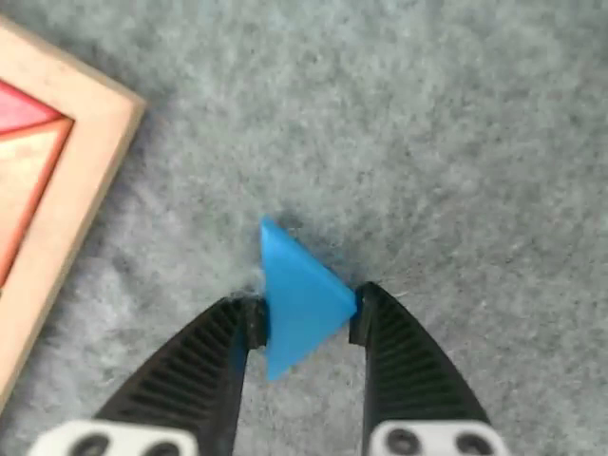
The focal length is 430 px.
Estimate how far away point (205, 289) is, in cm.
11.7
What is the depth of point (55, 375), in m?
0.125
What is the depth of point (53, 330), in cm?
11.9
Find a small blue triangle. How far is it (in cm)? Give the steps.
Position in the image: (299, 290)
Edges: (264, 298), (354, 294)
Size in pixels = √((354 - 264)² + (298 - 294)²) = 90 px
True size ≈ 2.4 cm
Depth = focal length · true size / size in pixels = 430 · 2.4 / 90 = 11.5 cm
